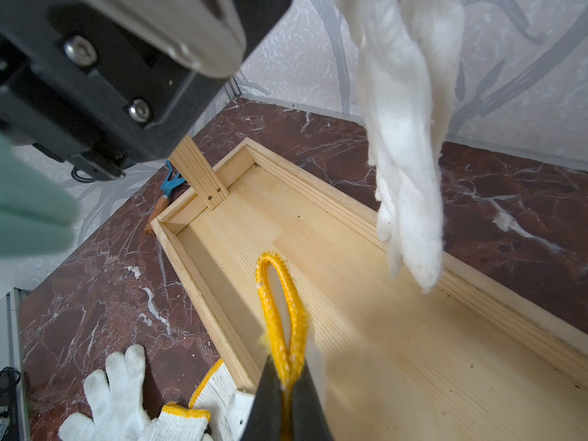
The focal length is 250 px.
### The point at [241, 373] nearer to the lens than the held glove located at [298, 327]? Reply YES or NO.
NO.

